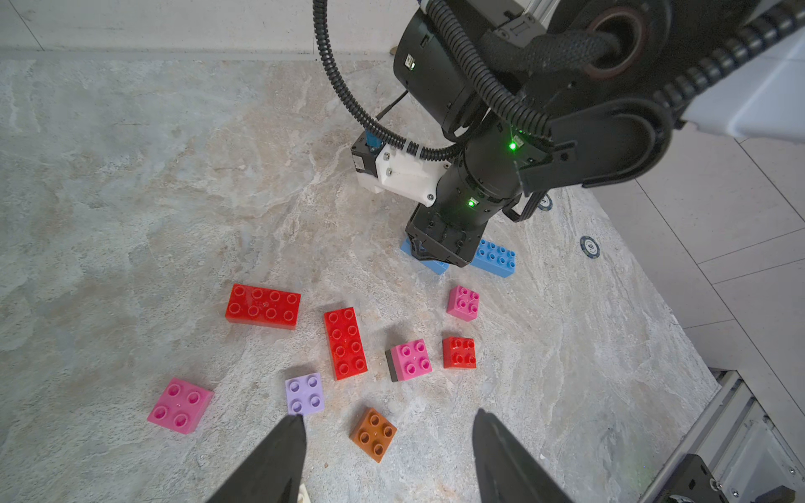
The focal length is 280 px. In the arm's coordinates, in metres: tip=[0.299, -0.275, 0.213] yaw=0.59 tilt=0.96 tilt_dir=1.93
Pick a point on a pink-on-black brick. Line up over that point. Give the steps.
Pink-on-black brick: at (409, 359)
Spot straight below the gripper: (324, 414)
Gap right in the picture ≈ 0.079 m
Gap up in the picture ≈ 0.047 m
Picture right, in the arm's axes = (cos(yaw), sin(yaw)) = (cos(0.59), sin(0.59)) = (0.831, 0.556)
Picture up, in the arm's axes = (-sin(yaw), cos(yaw)) = (-0.556, 0.831)
Move = gap right × picture right + gap up × picture up = 0.079 × (0.831, 0.556) + 0.047 × (-0.556, 0.831) = (0.040, 0.083) m
Target = tip + move = (0.299, -0.275) + (0.040, 0.083) = (0.339, -0.192) m
Length of the move = √(0.040² + 0.083²) = 0.092 m
Lined up already (within 0.02 m)? 0.092 ≥ 0.02, so no
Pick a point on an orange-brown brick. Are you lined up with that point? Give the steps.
Orange-brown brick: at (374, 434)
Spot straight below the gripper: (324, 414)
Gap right in the picture ≈ 0.045 m
Gap up in the picture ≈ -0.016 m
Picture right, in the arm's axes = (cos(yaw), sin(yaw)) = (cos(0.59), sin(0.59)) = (0.831, 0.556)
Picture up, in the arm's axes = (-sin(yaw), cos(yaw)) = (-0.556, 0.831)
Move = gap right × picture right + gap up × picture up = 0.045 × (0.831, 0.556) + (-0.016) × (-0.556, 0.831) = (0.046, 0.012) m
Target = tip + move = (0.299, -0.275) + (0.046, 0.012) = (0.345, -0.263) m
Length of the move = √(0.046² + 0.012²) = 0.048 m
Lined up (within 0.02 m)? 0.048 ≥ 0.02, so no
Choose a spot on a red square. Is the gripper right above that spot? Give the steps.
Red square: at (459, 353)
Spot straight below the gripper: (324, 414)
Gap right in the picture ≈ 0.142 m
Gap up in the picture ≈ 0.056 m
Picture right, in the arm's axes = (cos(yaw), sin(yaw)) = (cos(0.59), sin(0.59)) = (0.831, 0.556)
Picture up, in the arm's axes = (-sin(yaw), cos(yaw)) = (-0.556, 0.831)
Move = gap right × picture right + gap up × picture up = 0.142 × (0.831, 0.556) + 0.056 × (-0.556, 0.831) = (0.087, 0.125) m
Target = tip + move = (0.299, -0.275) + (0.087, 0.125) = (0.386, -0.150) m
Length of the move = √(0.087² + 0.125²) = 0.152 m
Lined up (within 0.02 m)? 0.152 ≥ 0.02, so no
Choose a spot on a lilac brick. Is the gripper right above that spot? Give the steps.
Lilac brick: at (304, 393)
Spot straight below the gripper: (324, 414)
Gap right in the picture ≈ -0.021 m
Gap up in the picture ≈ 0.015 m
Picture right, in the arm's axes = (cos(yaw), sin(yaw)) = (cos(0.59), sin(0.59)) = (0.831, 0.556)
Picture up, in the arm's axes = (-sin(yaw), cos(yaw)) = (-0.556, 0.831)
Move = gap right × picture right + gap up × picture up = -0.021 × (0.831, 0.556) + 0.015 × (-0.556, 0.831) = (-0.026, 0.001) m
Target = tip + move = (0.299, -0.275) + (-0.026, 0.001) = (0.273, -0.274) m
Length of the move = √((-0.026)² + 0.001²) = 0.026 m
Lined up (within 0.02 m)? 0.026 ≥ 0.02, so no
